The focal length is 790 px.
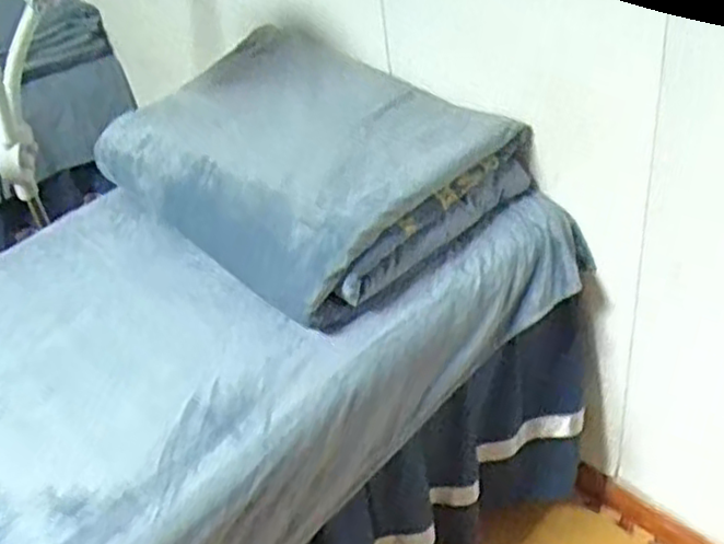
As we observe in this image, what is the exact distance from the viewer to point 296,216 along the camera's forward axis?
3.456ft

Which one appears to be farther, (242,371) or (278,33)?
(278,33)

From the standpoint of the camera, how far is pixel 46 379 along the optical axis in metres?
1.064

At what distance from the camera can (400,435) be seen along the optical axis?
3.548ft

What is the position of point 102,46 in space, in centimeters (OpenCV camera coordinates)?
(-66.1, -57.3, 201.0)

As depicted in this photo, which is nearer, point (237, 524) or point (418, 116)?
point (237, 524)

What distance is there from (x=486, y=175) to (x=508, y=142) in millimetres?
57

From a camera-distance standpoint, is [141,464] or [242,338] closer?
[141,464]

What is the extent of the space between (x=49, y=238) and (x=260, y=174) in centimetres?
48.1

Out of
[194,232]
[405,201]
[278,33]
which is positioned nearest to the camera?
[405,201]

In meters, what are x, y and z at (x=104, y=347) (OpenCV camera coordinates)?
(-0.362, 0.106, 1.110)

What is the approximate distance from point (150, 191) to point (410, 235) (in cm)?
43.9

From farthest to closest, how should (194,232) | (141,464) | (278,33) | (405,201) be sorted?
(278,33), (194,232), (405,201), (141,464)

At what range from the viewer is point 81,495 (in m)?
0.892

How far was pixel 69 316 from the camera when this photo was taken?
116.5 cm

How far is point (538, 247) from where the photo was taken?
1.136m

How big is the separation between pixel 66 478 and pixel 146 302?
0.340m

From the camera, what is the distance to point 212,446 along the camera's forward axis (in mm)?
939

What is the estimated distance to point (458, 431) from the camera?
1.192 metres

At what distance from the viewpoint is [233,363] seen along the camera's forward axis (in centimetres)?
102.4

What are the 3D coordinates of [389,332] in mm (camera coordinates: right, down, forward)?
(36, 77, 1018)

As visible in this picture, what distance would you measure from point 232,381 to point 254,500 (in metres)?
0.153

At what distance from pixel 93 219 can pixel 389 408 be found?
64.7 cm
